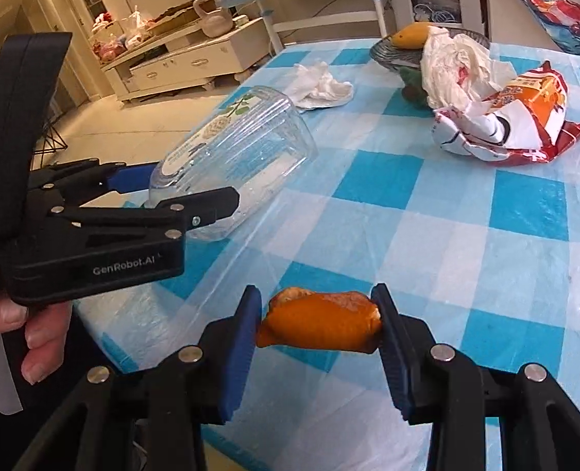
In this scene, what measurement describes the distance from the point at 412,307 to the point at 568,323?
0.295 feet

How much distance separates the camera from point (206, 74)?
5.326 feet

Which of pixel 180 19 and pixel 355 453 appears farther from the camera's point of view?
pixel 180 19

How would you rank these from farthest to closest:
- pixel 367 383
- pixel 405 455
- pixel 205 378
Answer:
pixel 367 383 → pixel 405 455 → pixel 205 378

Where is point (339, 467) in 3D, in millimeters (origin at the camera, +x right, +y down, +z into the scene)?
(20, 107, 115)

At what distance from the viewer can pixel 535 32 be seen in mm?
705

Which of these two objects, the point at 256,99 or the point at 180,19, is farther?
the point at 180,19

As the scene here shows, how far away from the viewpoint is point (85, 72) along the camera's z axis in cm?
313.8

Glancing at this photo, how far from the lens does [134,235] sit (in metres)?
0.119

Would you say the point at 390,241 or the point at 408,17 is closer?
the point at 390,241

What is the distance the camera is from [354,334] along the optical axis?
0.098 meters

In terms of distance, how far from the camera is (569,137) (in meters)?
0.159

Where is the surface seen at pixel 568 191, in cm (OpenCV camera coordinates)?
(19.2, -2.8, 15.4)

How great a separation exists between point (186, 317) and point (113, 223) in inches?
3.85

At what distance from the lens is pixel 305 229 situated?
0.713 ft

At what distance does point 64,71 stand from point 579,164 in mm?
5307

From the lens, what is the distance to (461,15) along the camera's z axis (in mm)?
860

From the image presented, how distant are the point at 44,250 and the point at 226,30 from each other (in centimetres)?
171.0

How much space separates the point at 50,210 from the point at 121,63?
8.640ft

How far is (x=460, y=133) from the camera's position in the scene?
7.16 inches

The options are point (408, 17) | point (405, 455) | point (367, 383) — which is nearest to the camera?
point (405, 455)

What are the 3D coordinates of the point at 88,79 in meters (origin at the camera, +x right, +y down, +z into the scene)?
(-2.740, -1.998, 3.216)

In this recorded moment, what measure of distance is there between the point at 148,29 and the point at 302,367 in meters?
2.439
